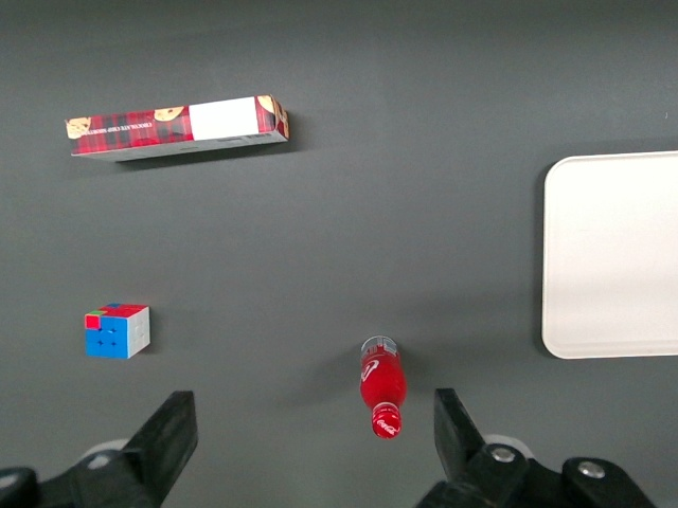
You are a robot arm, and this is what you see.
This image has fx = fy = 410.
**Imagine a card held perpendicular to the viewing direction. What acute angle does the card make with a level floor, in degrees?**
7

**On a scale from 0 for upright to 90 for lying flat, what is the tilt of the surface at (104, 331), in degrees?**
90

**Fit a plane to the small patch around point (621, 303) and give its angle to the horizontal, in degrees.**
1

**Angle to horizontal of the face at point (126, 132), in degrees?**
2

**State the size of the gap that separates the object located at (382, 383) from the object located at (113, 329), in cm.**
28.6

